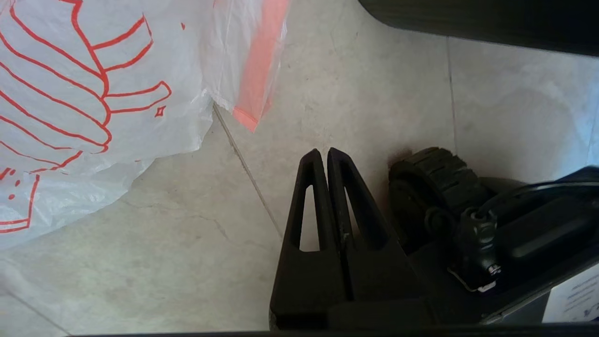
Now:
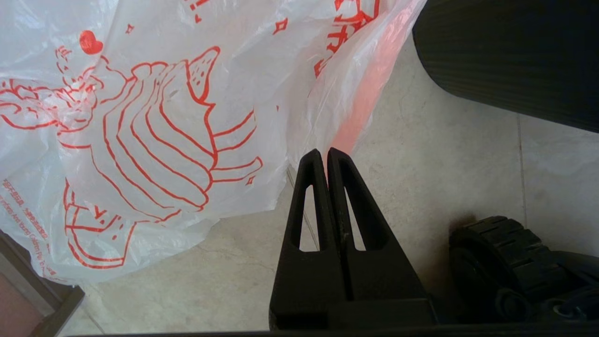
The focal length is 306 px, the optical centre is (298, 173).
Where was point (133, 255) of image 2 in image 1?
[41, 215]
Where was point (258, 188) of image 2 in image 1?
[172, 121]
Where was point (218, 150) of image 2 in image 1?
[105, 69]
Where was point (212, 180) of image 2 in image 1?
[110, 111]
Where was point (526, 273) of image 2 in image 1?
[453, 194]
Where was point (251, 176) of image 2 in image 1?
[159, 105]
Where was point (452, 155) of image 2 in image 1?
[387, 89]
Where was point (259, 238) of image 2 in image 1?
[196, 189]
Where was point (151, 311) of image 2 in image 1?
[85, 278]
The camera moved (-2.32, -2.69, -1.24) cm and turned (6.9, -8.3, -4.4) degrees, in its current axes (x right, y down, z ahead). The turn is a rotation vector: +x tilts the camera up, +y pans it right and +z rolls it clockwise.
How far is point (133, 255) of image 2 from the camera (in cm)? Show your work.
In image 1: (41, 215)
Lens distortion: small
Without the rotation = (41, 215) rotated by (-6.9, 8.3, 4.4) degrees = (101, 230)
Parallax in x = 101 − 133 = -32 px
Pixels from centre = 101 − 298 = -197 px
Depth = (focal length × move right − pixels from centre × move ahead) ÷ parallax = (306 × (-2.32) − (-197) × (-1.24)) ÷ (-32) = (-709.92 − 244.28) ÷ (-32) = -954.2 ÷ (-32) = 29.8 cm
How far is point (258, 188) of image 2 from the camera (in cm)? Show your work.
In image 1: (172, 121)
Lens distortion: small
Without the rotation = (172, 121) rotated by (-6.9, 8.3, 4.4) degrees = (225, 153)
Parallax in y = 153 − 188 = -35 px
Pixels from centre = 153 − 173 = -20 px
Depth = (focal length × move down − pixels from centre × move ahead) ÷ parallax = (306 × (-2.69) − (-20) × (-1.24)) ÷ (-35) = (-823.14 − 24.8) ÷ (-35) = -847.94 ÷ (-35) = 24.2 cm
